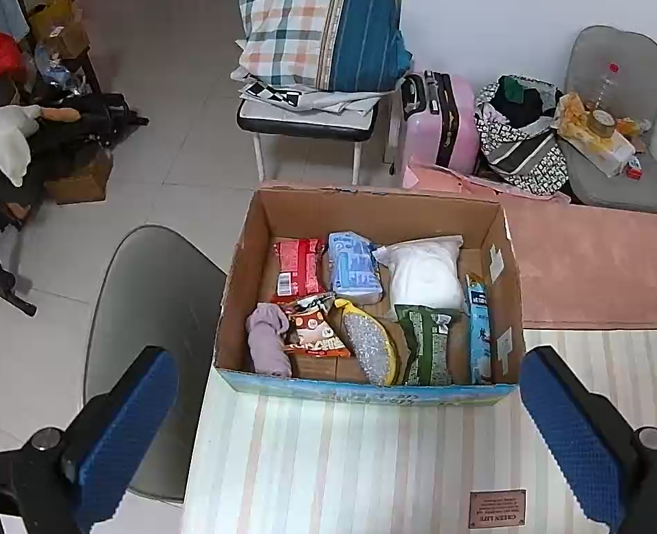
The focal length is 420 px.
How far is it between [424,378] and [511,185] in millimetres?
928

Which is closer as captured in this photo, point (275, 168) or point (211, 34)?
point (275, 168)

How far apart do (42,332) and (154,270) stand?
3.984 feet

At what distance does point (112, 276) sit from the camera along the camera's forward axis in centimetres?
47.5

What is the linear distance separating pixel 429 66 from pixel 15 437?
6.625ft

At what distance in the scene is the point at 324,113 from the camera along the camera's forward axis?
1.23 meters

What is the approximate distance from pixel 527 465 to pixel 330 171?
143.9 centimetres

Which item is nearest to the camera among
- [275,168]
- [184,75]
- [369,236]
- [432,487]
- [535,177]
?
[432,487]

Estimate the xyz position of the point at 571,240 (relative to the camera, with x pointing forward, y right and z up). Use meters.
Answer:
(0.636, 0.415, 0.038)

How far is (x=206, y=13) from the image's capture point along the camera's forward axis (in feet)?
8.47

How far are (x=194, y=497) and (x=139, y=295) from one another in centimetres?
27.2

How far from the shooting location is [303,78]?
46.75 inches

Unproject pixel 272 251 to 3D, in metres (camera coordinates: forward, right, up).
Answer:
(0.635, -0.085, 0.022)

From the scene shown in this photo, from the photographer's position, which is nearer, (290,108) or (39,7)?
(290,108)

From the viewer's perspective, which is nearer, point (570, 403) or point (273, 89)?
point (570, 403)

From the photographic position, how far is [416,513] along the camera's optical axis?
0.45m

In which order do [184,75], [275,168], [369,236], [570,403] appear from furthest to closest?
[184,75] > [275,168] > [369,236] > [570,403]

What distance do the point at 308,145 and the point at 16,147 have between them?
4.017 ft

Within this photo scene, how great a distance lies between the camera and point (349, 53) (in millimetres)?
1137

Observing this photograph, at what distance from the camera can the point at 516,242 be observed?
642 mm

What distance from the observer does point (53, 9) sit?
7.323ft

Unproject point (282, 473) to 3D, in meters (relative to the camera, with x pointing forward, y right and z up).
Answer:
(0.478, -0.059, -0.257)

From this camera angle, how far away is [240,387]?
497 mm
